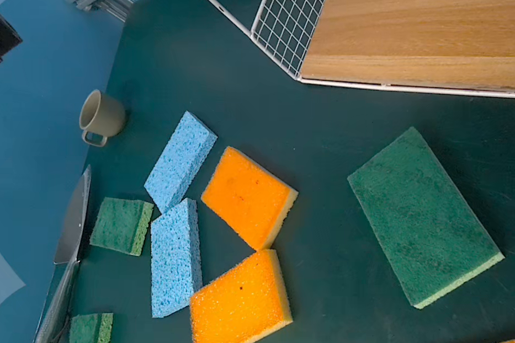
Q1. is the orange sponge at (252, 200) thinner than 0.03 m across
A1. no

Q2. Depth-wise, the orange sponge at (252, 200) or the green sponge at (90, 326): which comes first?
A2. the orange sponge

Q3. Estimate how far the blue sponge at (189, 145) lies from the orange sponge at (252, 200) in the physical scene. No need to be exact.
A3. 0.16 m

